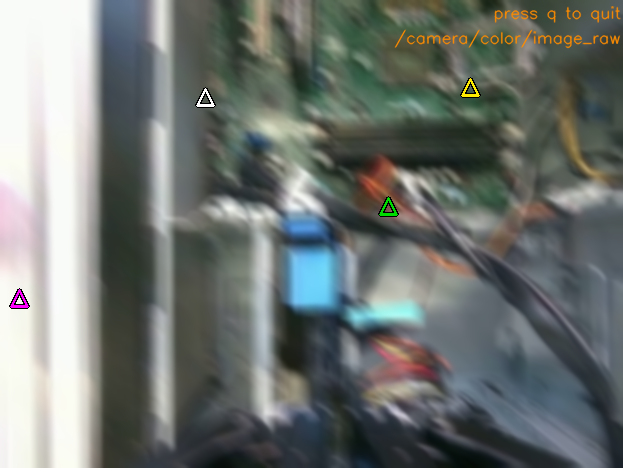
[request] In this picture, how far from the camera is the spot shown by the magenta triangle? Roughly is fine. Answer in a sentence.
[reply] It's 33 cm away.
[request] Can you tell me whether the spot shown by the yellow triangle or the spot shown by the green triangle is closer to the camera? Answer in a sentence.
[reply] It's the spot shown by the green triangle.
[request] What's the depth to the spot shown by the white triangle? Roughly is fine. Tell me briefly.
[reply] Approximately 30 cm.
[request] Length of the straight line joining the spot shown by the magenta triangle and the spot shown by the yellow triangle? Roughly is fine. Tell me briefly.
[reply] Best guess: 41 cm.
